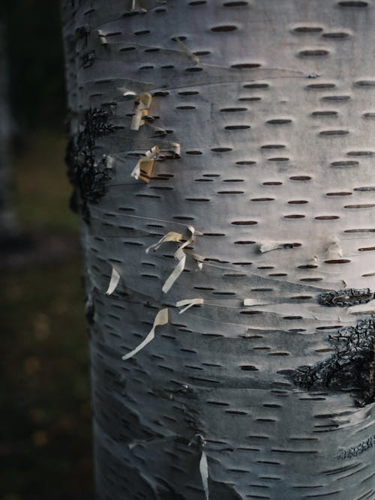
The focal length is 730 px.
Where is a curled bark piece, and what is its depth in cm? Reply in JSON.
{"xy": [180, 264], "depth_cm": 51.1}
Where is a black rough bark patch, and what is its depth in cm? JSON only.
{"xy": [88, 162], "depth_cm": 56.2}
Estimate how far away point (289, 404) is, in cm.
53.1
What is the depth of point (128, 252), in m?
0.544
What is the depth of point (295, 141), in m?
0.487
